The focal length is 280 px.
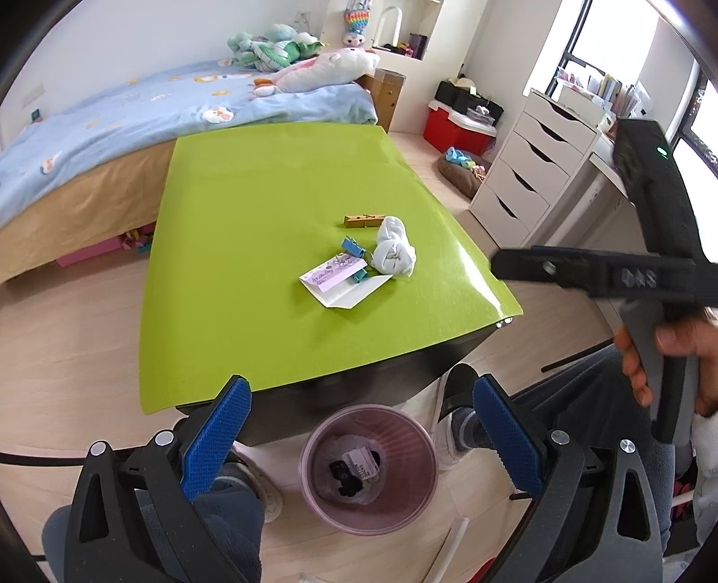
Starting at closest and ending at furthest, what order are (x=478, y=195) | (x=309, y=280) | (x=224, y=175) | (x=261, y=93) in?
(x=309, y=280) < (x=224, y=175) < (x=261, y=93) < (x=478, y=195)

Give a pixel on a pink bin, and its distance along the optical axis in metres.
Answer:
[368, 466], 0.475 metres

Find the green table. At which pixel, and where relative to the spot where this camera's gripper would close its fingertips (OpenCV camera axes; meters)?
(251, 233), offset (-0.135, -0.121, 0.180)

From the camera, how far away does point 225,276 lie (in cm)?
26.9

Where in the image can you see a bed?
(134, 135)

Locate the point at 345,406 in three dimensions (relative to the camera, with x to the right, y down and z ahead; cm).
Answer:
(-2.8, 16.2, 41.6)

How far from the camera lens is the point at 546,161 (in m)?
0.746

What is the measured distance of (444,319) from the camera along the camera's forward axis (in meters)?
0.299

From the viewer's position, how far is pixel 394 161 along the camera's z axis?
0.508 metres

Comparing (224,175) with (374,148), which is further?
(374,148)

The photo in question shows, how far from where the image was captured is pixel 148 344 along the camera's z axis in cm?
21.7

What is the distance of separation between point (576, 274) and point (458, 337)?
203 millimetres

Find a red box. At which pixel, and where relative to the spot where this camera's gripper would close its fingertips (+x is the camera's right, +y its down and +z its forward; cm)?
(458, 130), offset (57.9, -108.7, 123.2)

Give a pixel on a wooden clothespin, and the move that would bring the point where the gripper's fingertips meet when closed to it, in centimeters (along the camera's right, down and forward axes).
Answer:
[364, 220], offset (0.3, -14.5, 22.0)

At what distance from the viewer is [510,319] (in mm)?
327

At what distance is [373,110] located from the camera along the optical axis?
0.581 metres

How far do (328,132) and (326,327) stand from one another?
0.483 m

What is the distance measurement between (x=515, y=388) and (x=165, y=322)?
0.853 metres

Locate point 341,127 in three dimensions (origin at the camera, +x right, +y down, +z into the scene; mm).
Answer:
(-50, -419, 557)

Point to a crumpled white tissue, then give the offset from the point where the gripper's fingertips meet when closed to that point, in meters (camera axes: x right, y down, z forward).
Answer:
(394, 253), offset (0.035, -0.091, 0.168)

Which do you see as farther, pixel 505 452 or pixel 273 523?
pixel 273 523

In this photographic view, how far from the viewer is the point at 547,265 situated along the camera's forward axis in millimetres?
114

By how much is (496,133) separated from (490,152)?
0.515ft
